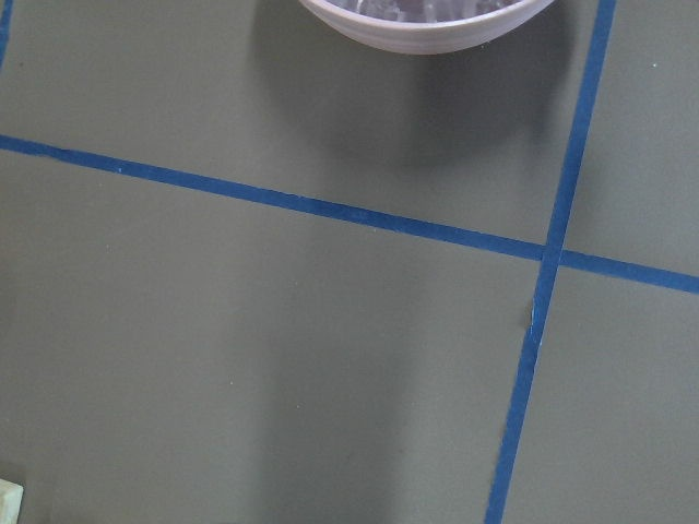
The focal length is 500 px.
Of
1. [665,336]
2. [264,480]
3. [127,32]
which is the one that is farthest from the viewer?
[127,32]

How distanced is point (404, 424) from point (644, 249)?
0.591 feet

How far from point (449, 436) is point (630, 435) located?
0.106m

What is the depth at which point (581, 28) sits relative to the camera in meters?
0.310

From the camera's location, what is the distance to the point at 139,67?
346mm

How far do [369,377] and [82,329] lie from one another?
0.653ft

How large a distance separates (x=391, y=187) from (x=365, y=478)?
0.608ft

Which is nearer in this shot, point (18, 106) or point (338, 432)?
point (338, 432)

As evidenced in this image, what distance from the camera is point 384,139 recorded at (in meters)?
0.323

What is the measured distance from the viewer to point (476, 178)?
31.5 centimetres

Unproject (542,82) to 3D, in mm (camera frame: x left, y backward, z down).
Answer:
(-118, -312, -110)

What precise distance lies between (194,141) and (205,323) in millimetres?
122

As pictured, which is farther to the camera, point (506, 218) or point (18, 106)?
point (18, 106)

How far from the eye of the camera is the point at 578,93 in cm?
30.9

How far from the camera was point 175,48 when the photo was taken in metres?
0.343

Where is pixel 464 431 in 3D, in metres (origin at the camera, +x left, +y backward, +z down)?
(-0.070, -0.312, 0.106)

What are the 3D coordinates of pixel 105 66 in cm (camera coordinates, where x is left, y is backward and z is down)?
(17.0, -34.9, -13.5)

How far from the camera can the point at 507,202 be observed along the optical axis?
1.026ft

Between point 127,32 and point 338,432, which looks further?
point 127,32

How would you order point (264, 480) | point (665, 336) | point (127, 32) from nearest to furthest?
1. point (665, 336)
2. point (264, 480)
3. point (127, 32)

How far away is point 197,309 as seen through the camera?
0.336 metres

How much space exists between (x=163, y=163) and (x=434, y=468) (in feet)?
0.873

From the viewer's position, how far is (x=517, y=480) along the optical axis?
30.7 cm
